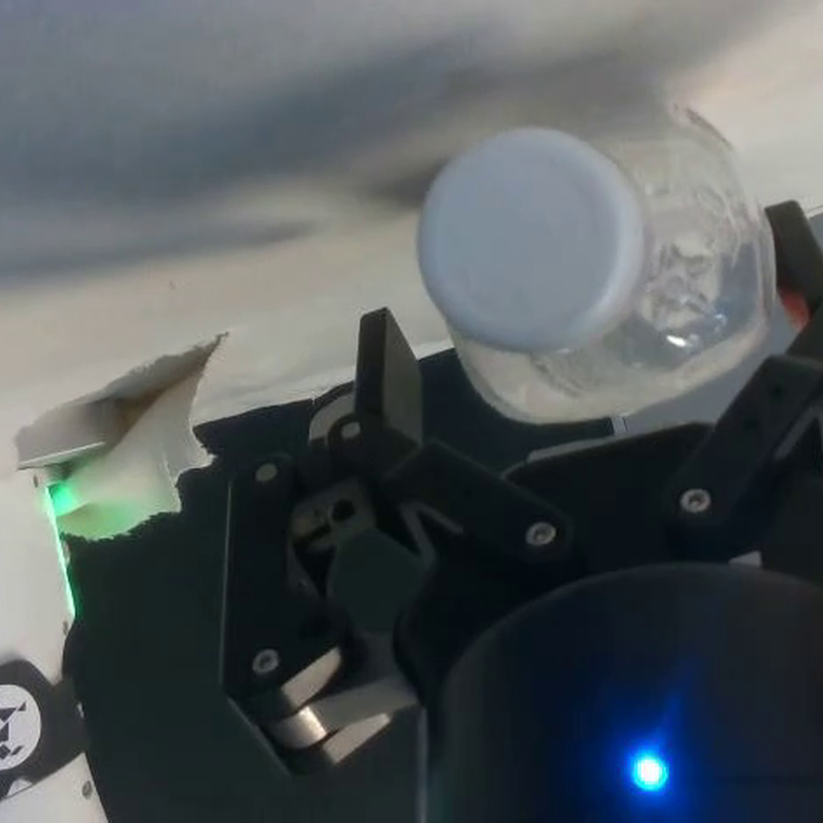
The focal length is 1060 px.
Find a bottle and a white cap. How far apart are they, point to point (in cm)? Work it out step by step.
Bottle: at (598, 273), depth: about 14.4 cm
White cap: at (532, 236), depth: about 14.6 cm
Difference in the image plane: about 1.0 cm
Depth difference = 14.6 - 14.4 = 0.2 cm
Total distance = sqrt(difference in the image plane^2 + depth difference^2) = sqrt(1.0^2 + 0.2^2) = 1.0 cm
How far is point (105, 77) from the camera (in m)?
0.12
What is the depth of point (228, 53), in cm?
12.9
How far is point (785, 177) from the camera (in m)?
0.43
